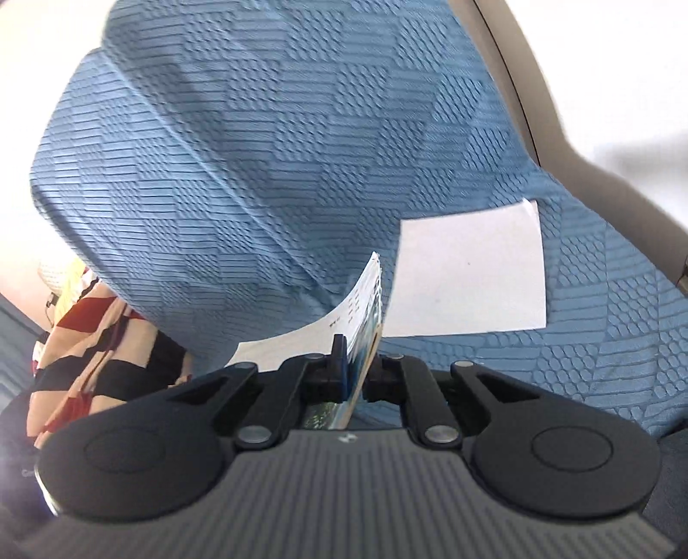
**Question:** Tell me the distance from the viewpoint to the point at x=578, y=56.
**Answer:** Close to 0.221 m.

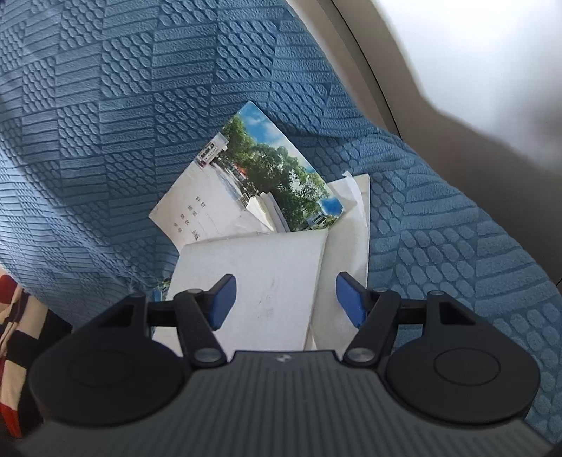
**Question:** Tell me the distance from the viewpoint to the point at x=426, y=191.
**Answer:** Close to 0.152 m.

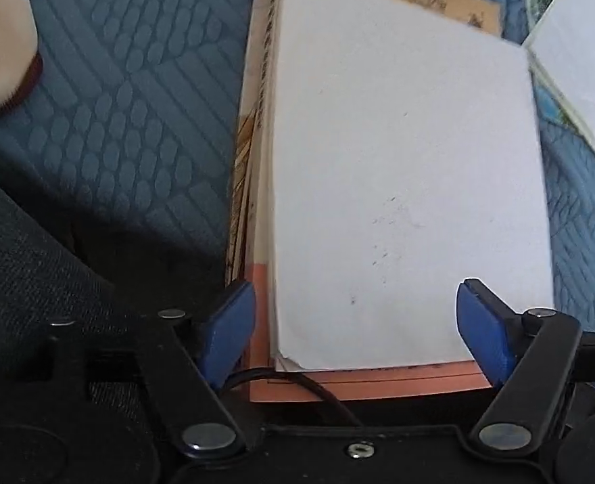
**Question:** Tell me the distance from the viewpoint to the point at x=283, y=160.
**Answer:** Close to 0.215 m.

